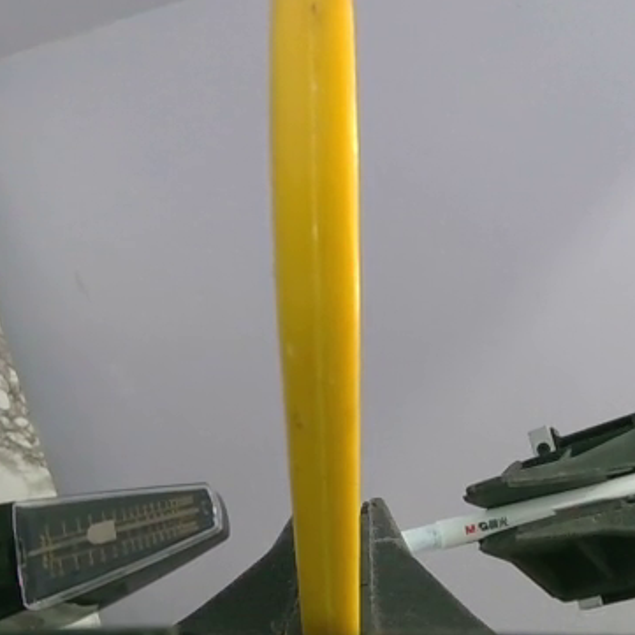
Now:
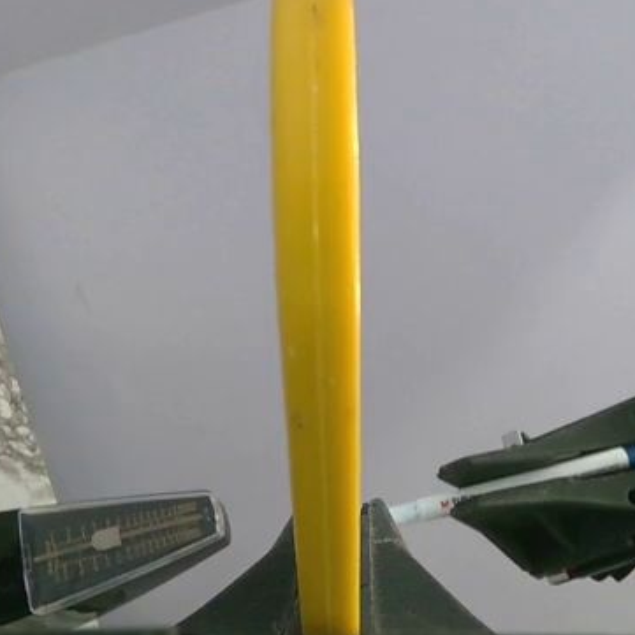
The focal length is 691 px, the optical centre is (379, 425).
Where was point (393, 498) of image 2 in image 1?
[397, 490]
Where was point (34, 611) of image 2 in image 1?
[28, 606]
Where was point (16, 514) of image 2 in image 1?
[11, 507]
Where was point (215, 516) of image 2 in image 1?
[213, 509]
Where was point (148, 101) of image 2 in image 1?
[147, 85]
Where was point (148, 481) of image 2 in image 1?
[149, 472]
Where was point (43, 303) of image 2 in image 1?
[41, 292]
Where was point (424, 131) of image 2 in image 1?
[429, 114]
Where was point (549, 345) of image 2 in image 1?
[557, 334]
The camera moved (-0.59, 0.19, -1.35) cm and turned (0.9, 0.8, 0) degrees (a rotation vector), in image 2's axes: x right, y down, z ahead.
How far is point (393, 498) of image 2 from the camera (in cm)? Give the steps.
Match in image 1: (397, 490)
Lens distortion: small
Without the rotation = (397, 490) rotated by (-0.9, -0.8, 0) degrees = (387, 501)
Disparity in x = 387 - 393 = -6 px, too small to triangulate
Depth by eye: about 76.9 cm
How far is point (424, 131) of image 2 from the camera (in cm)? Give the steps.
Match in image 1: (429, 114)
Lens distortion: small
Without the rotation = (429, 114) rotated by (-0.9, -0.8, 0) degrees = (419, 127)
Disparity in x = 419 - 424 = -5 px, too small to triangulate
Depth by eye: about 76.6 cm
